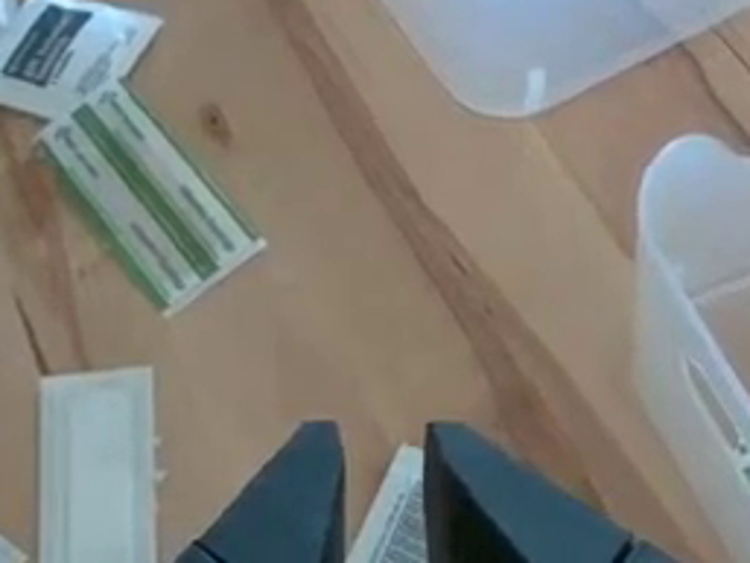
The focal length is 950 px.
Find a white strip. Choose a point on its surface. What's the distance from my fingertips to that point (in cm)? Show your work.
Where the fingertips would meet: at (400, 473), depth: about 10.9 cm
White strip: at (97, 552), depth: about 26.8 cm
Forward = object depth - fingertip depth = 26.8 - 10.9 = 15.9 cm
Right of the fingertips: about -7.0 cm
Down from the fingertips: about 5.0 cm
Distance = sqrt(forward^2 + right^2 + down^2) = sqrt(15.9^2 + (-7.0)^2 + 5.0^2) = 18.1 cm
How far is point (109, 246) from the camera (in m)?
0.310
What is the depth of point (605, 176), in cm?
29.4
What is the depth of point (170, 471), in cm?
27.4
